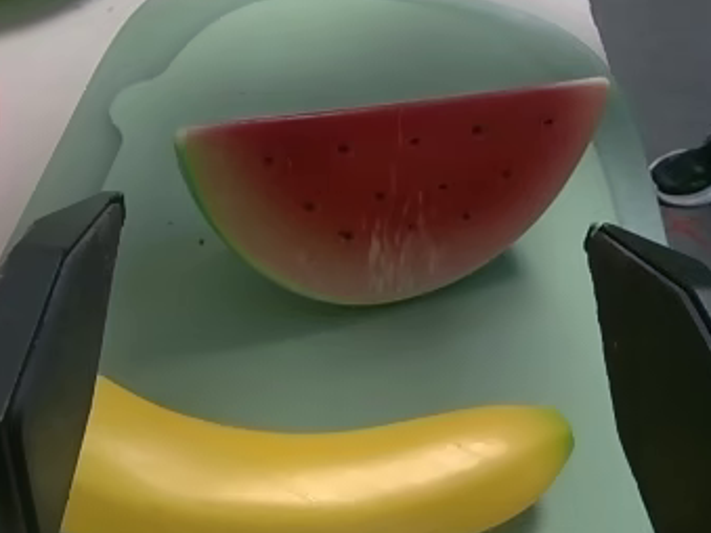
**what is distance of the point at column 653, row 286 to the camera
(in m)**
It's roughly 0.109 meters from the lens.

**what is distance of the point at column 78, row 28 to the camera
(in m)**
It's roughly 0.321 meters from the lens.

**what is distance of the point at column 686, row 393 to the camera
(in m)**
It's roughly 0.101 meters from the lens.

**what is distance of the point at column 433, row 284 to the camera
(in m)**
It's roughly 0.245 meters from the lens.

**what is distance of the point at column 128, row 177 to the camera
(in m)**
It's roughly 0.272 meters from the lens.

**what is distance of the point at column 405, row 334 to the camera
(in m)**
It's roughly 0.249 meters from the lens.

